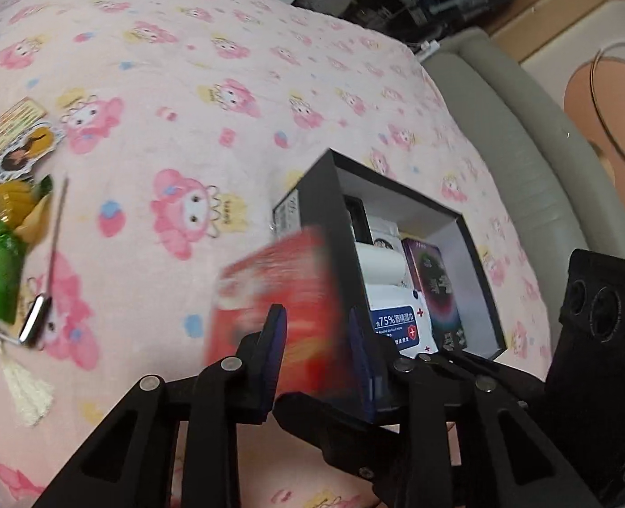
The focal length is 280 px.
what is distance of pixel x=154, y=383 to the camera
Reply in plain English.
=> The camera's distance to pixel x=154, y=383 comes out to 2.6 in.
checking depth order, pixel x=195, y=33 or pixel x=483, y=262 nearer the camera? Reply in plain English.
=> Depth-wise, of pixel x=195, y=33 and pixel x=483, y=262, the nearer is pixel x=195, y=33.
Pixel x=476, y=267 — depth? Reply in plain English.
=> The depth of pixel x=476, y=267 is 15.1 in.
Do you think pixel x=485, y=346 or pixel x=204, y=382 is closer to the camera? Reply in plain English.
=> In the comparison between pixel x=485, y=346 and pixel x=204, y=382, the closer to the camera is pixel x=204, y=382.
